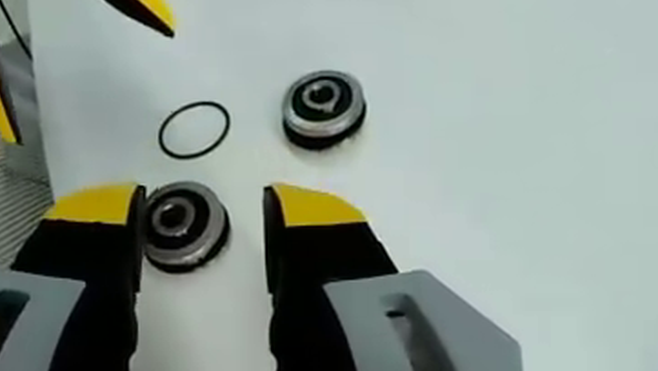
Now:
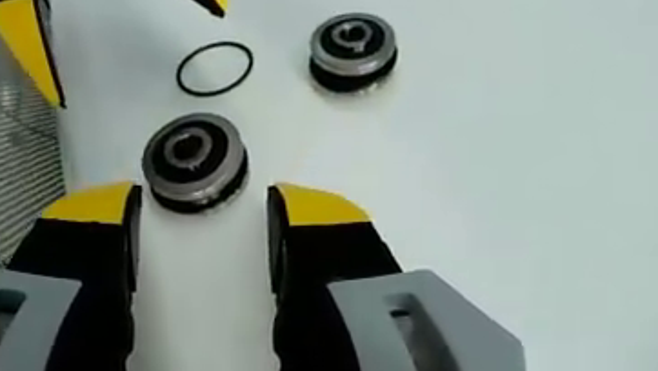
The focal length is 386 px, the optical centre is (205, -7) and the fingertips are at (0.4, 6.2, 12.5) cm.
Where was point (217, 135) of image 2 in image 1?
[199, 204]
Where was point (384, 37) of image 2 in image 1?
[352, 94]
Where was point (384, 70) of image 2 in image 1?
[354, 126]
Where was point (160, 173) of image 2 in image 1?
[151, 240]
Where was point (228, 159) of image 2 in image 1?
[210, 225]
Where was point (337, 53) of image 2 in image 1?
[308, 115]
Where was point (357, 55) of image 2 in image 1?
[327, 116]
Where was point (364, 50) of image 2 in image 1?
[333, 110]
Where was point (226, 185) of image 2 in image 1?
[212, 246]
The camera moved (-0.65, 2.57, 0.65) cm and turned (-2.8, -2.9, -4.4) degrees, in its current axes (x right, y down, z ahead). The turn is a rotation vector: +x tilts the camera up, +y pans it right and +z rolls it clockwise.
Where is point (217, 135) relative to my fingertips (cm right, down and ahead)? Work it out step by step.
In image 1: (199, 204)
Lens distortion: too large to triangulate
Depth ≈ 14.3 cm
Right of the camera ≈ 0.5 cm
Down from the camera ≈ 5.5 cm
From the fingertips = (right, down, depth) - fingertips = (0.5, 5.5, 14.3) - (0.4, 6.2, 12.5) = (0.1, -0.7, 1.8) cm
Between the fingers? no
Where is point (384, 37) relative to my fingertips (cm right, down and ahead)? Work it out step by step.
In image 1: (352, 94)
Lens distortion: too large to triangulate
Depth ≈ 16.4 cm
Right of the camera ≈ 8.3 cm
Down from the camera ≈ 2.0 cm
From the fingertips = (right, down, depth) - fingertips = (8.3, 2.0, 16.4) - (0.4, 6.2, 12.5) = (7.9, -4.2, 3.9) cm
Between the fingers? no
